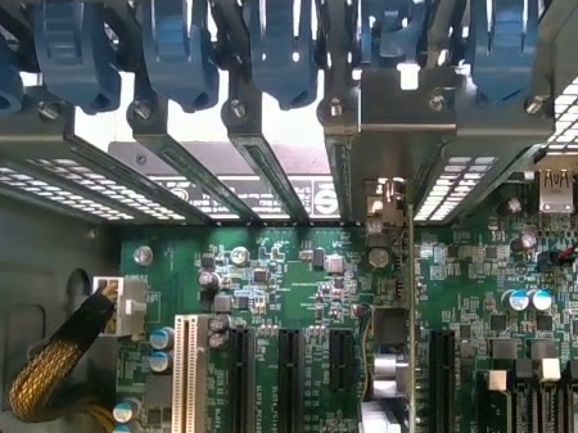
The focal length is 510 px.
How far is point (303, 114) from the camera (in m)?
0.106
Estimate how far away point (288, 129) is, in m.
0.108
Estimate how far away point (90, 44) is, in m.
0.093
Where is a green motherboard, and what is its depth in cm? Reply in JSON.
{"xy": [290, 267], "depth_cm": 21.5}
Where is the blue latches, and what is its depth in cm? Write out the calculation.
Position in the image: (176, 50)
Opposite edges: (145, 60), (211, 48)
Apparent size = sqrt((211 - 145)^2 + (60 - 48)^2) = 67 px
Physical size ≈ 1.2 cm
Distance = focal length * physical size / apparent size = 510 * 1.2 / 67 = 9.1 cm
